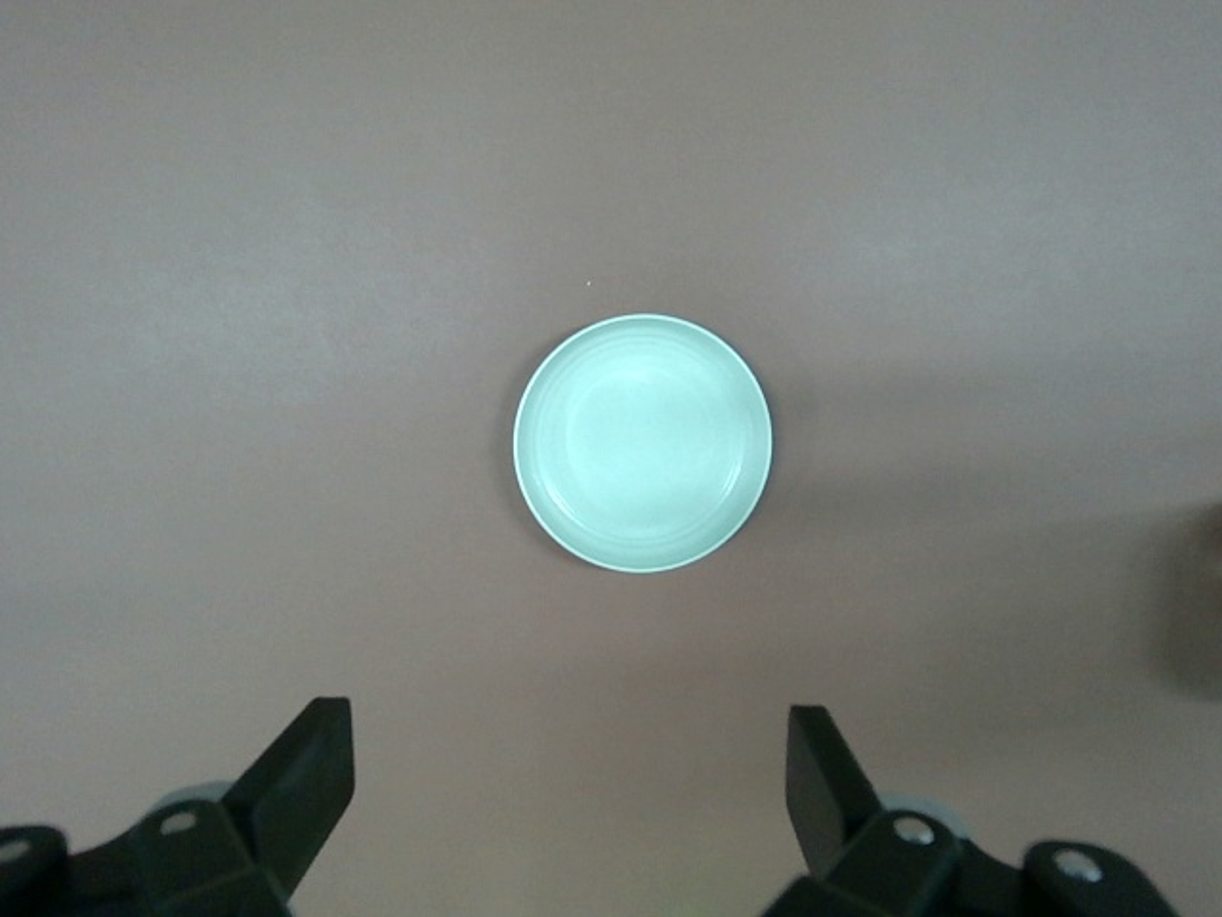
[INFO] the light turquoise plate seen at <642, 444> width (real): 18 centimeters.
